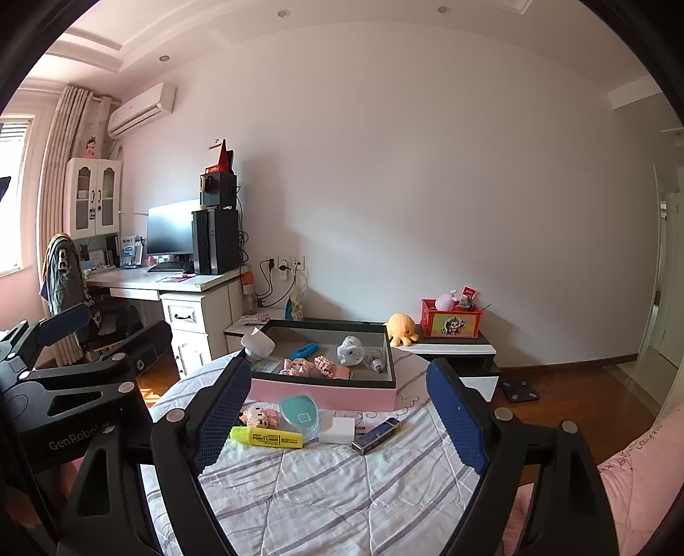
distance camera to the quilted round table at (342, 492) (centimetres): 23.2
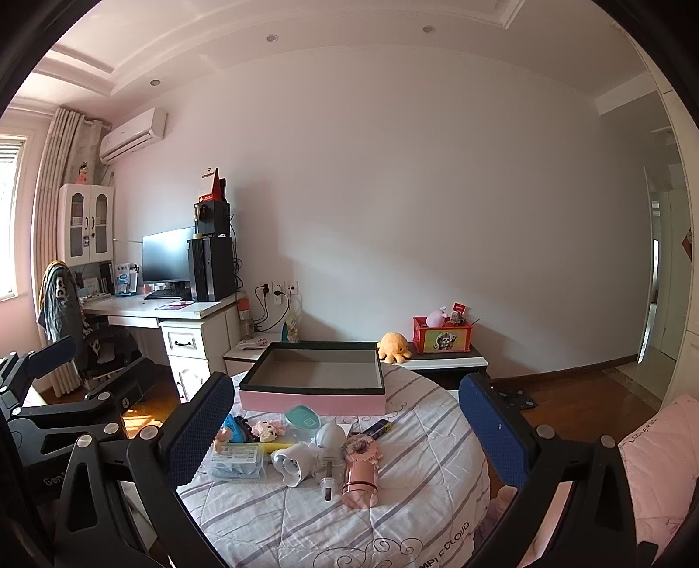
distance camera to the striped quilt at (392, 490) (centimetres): 27.9
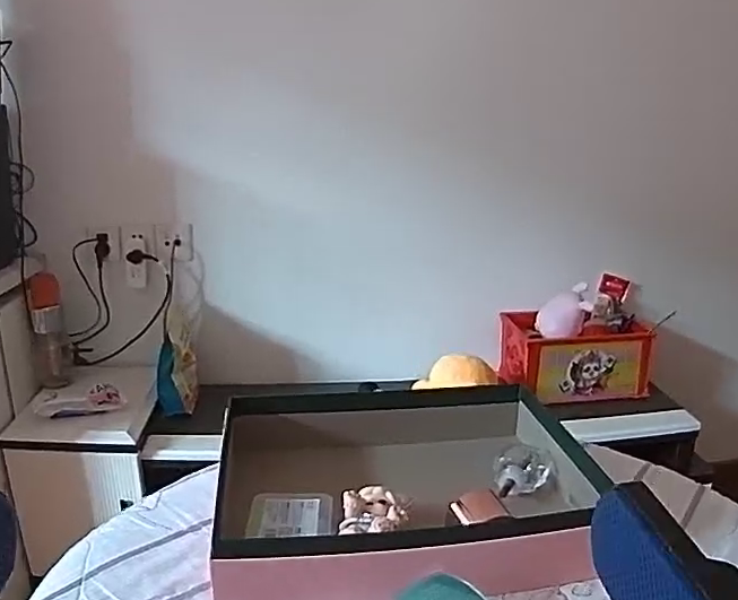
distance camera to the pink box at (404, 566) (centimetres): 40.5
